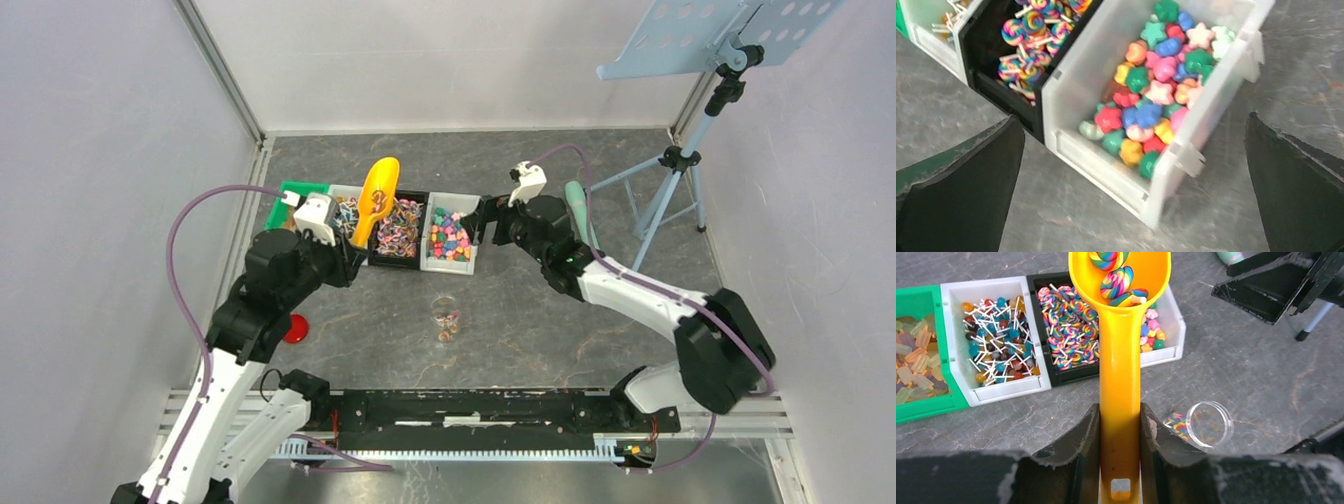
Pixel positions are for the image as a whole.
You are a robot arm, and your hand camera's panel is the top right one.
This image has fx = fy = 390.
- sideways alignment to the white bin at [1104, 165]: Left by 24mm.
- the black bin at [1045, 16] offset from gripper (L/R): Left by 92mm.
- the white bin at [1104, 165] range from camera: 300mm.
